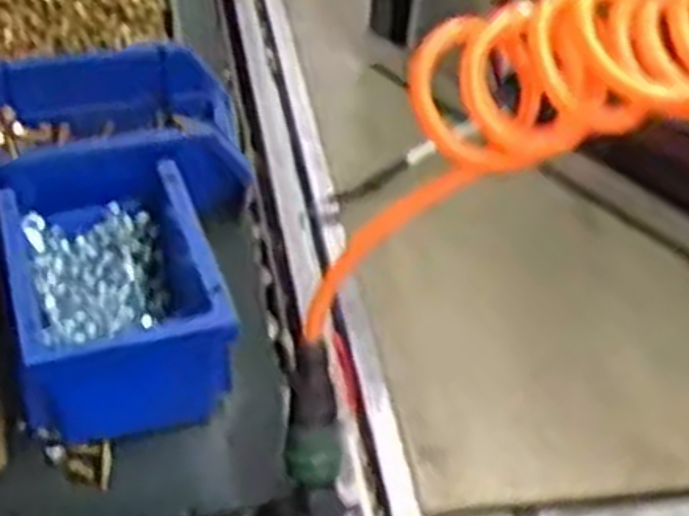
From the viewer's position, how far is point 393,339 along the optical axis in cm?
68.6

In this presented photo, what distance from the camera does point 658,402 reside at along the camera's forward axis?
665mm

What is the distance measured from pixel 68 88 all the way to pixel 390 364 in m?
0.245

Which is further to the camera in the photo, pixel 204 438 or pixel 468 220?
pixel 468 220

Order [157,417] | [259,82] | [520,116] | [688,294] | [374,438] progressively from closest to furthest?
1. [520,116]
2. [157,417]
3. [374,438]
4. [688,294]
5. [259,82]

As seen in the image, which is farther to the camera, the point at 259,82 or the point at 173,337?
the point at 259,82

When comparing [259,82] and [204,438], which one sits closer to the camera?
[204,438]

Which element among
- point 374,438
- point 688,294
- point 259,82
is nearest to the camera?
point 374,438

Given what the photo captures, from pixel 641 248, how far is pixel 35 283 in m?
0.360

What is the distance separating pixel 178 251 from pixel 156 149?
0.058 m

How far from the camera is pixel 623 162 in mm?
774

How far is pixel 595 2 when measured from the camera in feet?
1.567

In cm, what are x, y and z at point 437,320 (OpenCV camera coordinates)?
(5.4, 3.7, 71.2)

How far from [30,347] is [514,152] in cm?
22.2

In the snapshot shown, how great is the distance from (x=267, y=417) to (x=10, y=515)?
13.7 centimetres

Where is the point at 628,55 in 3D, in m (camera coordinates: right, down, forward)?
(0.113, -0.081, 0.490)

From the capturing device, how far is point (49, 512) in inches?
21.35

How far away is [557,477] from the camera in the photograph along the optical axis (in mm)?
619

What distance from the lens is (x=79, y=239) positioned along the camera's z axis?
25.56 inches

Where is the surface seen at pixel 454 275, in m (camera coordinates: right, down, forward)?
(0.066, 0.010, 0.736)

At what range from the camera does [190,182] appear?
65.3 cm

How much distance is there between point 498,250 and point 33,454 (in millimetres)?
318

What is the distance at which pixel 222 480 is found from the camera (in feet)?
1.847
